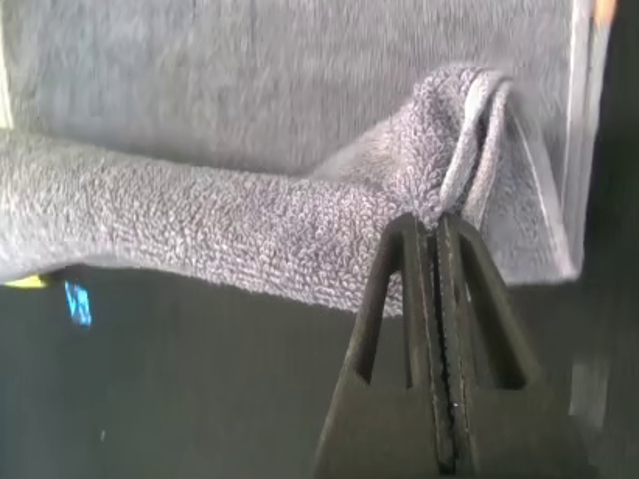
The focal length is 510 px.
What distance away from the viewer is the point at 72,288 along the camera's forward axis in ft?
1.176

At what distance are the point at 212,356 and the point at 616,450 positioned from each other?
215 mm

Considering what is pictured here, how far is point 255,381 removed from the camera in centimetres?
28.8

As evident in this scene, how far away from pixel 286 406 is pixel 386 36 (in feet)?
0.640

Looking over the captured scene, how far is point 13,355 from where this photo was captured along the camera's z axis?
0.417m

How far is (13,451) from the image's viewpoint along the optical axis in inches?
17.69

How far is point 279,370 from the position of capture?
0.912ft

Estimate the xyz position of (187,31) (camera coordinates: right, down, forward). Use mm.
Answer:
(-62, -99, 254)

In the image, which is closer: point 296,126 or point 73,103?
point 296,126

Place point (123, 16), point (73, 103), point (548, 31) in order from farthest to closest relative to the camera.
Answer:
1. point (73, 103)
2. point (123, 16)
3. point (548, 31)

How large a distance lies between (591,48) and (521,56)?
24 mm

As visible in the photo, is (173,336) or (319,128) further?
(173,336)

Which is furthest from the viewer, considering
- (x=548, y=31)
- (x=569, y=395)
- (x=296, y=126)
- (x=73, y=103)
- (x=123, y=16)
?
(x=73, y=103)

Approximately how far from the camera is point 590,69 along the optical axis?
0.558ft

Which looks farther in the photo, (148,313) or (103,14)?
(148,313)

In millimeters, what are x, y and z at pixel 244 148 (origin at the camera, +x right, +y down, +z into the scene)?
(-35, -44, 252)

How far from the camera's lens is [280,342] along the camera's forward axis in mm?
274

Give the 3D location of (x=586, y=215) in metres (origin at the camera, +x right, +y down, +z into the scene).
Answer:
(0.103, -0.009, 0.183)

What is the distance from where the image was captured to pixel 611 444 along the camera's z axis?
7.61 inches

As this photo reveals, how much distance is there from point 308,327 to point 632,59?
0.185 meters

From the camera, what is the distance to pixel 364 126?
21.7 centimetres

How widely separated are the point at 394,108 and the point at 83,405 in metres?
0.316

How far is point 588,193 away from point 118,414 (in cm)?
32.9
